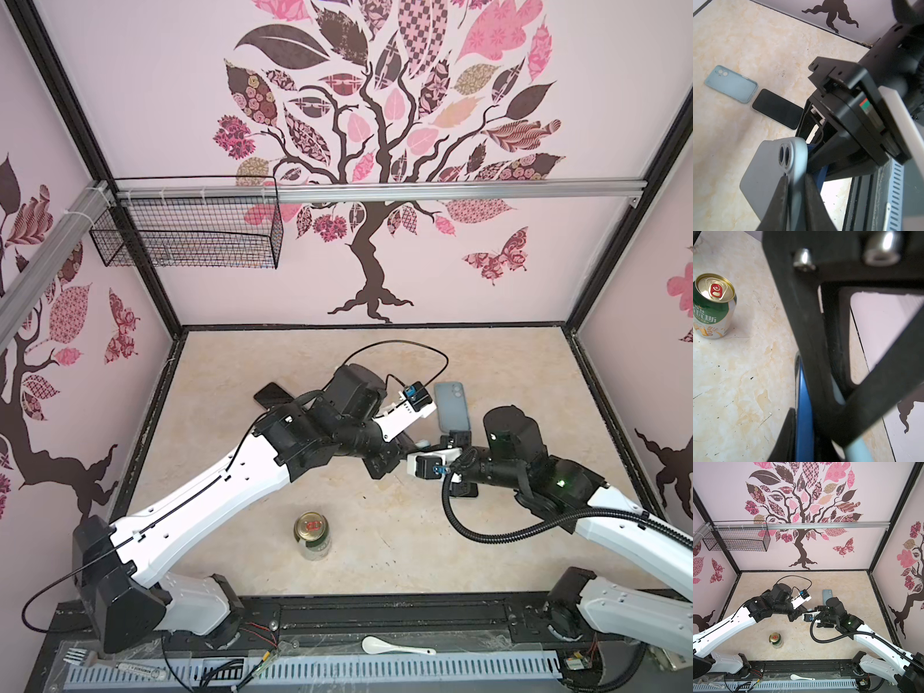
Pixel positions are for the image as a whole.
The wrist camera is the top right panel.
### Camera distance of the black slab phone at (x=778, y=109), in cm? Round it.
about 38 cm

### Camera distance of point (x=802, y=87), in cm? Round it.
about 42 cm

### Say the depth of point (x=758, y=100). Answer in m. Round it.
about 0.37 m

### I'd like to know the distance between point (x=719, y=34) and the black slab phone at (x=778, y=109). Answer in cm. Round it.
about 36 cm

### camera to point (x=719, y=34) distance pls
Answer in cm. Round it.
about 43 cm

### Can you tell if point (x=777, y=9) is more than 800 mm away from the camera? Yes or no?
no

